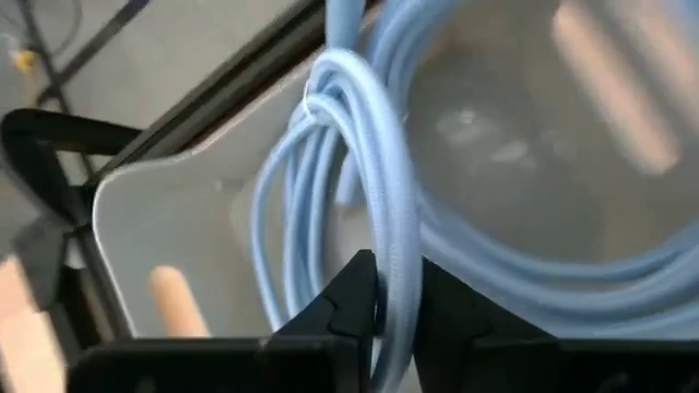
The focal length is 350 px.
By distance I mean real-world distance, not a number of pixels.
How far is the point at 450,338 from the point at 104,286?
26.1 centimetres

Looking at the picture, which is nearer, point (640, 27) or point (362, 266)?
point (362, 266)

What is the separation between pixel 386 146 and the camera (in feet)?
0.29

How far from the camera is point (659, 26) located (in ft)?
0.49

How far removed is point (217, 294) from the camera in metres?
0.19

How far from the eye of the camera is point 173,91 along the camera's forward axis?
4.404 feet

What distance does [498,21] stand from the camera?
6.67 inches

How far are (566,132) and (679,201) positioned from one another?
5.3cm

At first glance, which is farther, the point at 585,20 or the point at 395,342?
the point at 585,20

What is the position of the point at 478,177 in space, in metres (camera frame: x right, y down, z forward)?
(0.062, -0.011, 0.174)

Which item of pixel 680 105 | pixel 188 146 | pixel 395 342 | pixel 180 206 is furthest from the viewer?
pixel 188 146

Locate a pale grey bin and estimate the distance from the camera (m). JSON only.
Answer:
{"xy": [175, 218], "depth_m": 0.182}

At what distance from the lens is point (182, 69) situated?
1325 mm

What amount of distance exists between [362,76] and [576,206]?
12.3cm

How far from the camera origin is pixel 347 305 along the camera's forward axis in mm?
70

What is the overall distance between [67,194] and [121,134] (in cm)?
8.0

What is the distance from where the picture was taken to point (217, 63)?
126.6 centimetres

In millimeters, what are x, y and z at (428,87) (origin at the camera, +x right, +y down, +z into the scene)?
(39, -58, 181)
